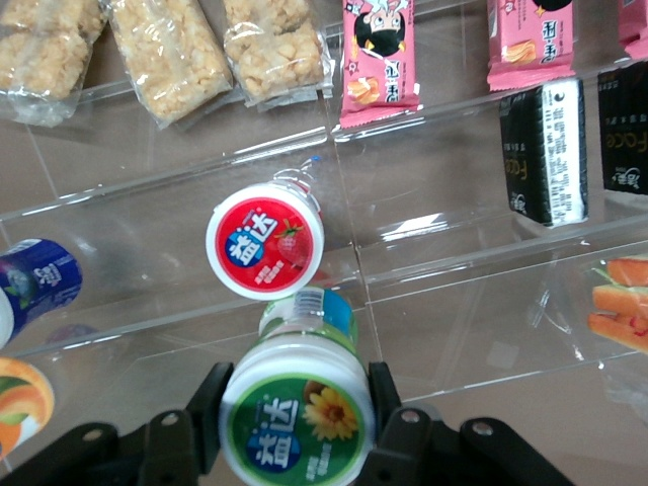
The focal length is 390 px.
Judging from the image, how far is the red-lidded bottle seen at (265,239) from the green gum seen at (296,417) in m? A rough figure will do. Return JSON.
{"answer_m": 0.08}
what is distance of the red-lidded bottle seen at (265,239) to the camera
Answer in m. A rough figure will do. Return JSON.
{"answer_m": 0.18}
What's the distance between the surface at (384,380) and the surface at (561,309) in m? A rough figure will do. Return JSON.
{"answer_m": 0.31}
